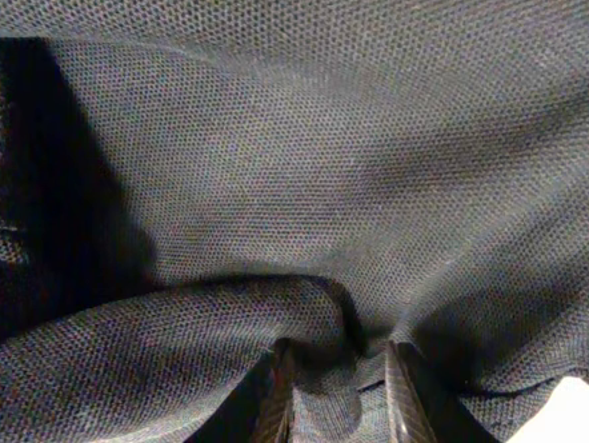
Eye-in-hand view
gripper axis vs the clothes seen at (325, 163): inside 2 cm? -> No
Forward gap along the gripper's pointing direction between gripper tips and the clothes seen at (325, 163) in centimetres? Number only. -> 1.7
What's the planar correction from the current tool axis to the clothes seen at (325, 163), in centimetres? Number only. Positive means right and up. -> -0.5, 4.0
